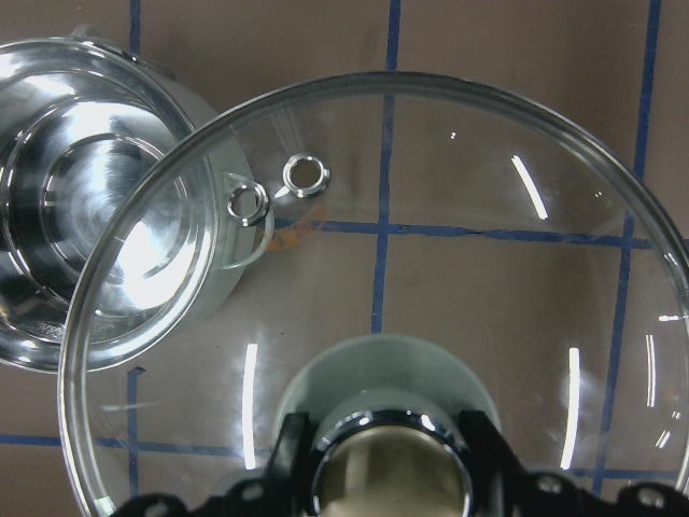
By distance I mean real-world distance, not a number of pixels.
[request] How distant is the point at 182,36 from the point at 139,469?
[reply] 419 mm.
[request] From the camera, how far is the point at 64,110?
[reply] 406 mm.
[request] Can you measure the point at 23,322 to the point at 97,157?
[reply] 149 mm.
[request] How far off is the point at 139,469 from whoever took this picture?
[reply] 488 mm.
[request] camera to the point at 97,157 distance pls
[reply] 433 mm.
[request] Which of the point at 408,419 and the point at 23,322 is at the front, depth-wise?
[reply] The point at 408,419.
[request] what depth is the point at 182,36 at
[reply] 464 mm.
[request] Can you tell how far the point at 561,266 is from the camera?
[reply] 479 mm.
